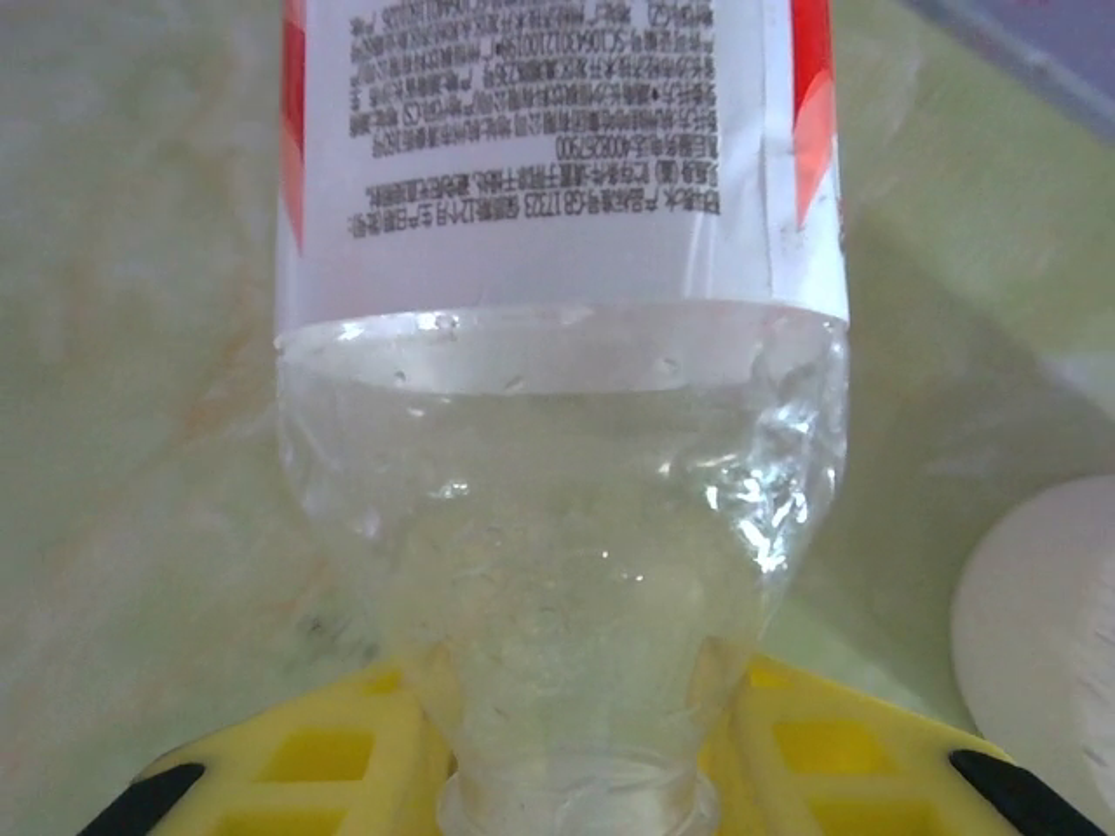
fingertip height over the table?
0.05 m
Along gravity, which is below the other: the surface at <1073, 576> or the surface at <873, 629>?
the surface at <873, 629>
